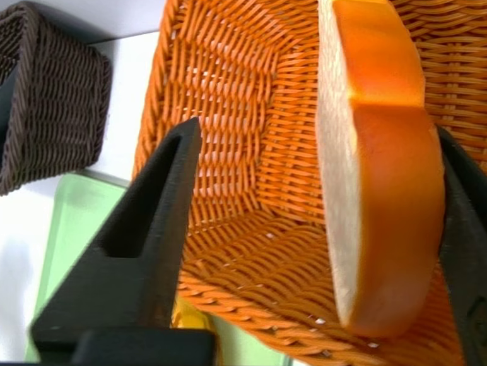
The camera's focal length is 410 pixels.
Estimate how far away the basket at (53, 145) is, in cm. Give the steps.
Real size: about 17.2 cm
Opposite edges: (14, 189), (42, 17)
Size in pixels = sqrt((42 - 14)^2 + (189 - 17)^2) = 174 px
Distance = focal length * real size / size in pixels = 410 * 17.2 / 174 = 40.5 cm
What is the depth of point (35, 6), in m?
0.41
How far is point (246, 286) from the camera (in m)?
0.20
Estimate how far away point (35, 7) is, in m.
0.41
